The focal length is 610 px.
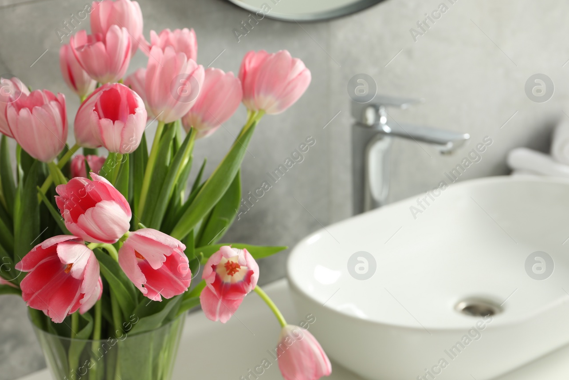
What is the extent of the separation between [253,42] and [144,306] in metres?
0.49

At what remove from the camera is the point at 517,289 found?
0.93 meters

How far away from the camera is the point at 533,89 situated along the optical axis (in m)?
1.33

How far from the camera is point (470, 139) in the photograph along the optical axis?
1.24 meters

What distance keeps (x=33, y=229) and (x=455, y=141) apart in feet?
1.85

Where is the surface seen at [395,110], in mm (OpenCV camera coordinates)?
(198, -143, 1098)

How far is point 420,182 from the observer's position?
3.89ft

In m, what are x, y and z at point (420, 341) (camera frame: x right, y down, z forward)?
(0.14, 0.15, 0.63)

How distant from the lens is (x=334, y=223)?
1.08m

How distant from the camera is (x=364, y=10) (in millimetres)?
965

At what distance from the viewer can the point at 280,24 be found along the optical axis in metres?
0.90

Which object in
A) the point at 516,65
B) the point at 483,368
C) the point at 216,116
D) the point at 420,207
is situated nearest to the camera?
the point at 216,116

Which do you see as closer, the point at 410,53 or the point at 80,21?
the point at 80,21

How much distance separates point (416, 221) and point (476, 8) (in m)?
0.46

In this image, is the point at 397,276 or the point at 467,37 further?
the point at 467,37

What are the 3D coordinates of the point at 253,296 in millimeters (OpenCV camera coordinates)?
(-49, 170, 982)

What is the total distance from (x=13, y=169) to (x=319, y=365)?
456mm

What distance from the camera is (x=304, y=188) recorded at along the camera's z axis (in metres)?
1.02

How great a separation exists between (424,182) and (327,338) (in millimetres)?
568

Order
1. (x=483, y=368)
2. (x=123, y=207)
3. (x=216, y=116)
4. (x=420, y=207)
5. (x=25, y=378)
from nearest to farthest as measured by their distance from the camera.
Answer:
1. (x=123, y=207)
2. (x=216, y=116)
3. (x=483, y=368)
4. (x=25, y=378)
5. (x=420, y=207)

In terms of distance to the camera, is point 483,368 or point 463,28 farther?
point 463,28

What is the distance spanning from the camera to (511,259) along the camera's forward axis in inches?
39.7

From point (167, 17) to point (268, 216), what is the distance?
349 millimetres
